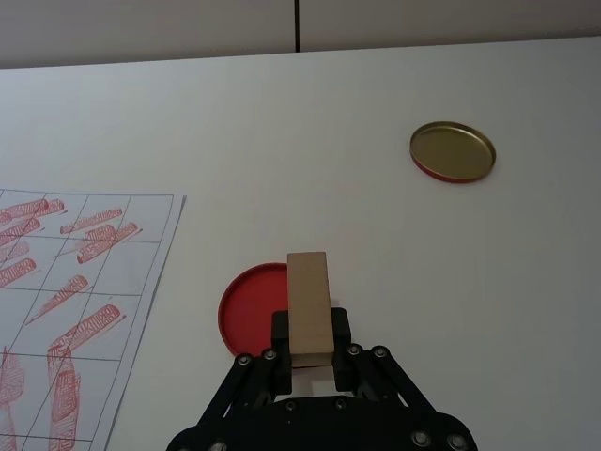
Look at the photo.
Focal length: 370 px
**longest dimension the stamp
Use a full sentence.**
The physical length of the stamp comes to roughly 5.0cm.

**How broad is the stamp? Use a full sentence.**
From the image, the width of the stamp is estimated at 1.9cm.

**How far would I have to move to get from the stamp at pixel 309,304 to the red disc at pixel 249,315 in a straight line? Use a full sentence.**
From the stamp to the red disc at pixel 249,315 it is 6.7cm.

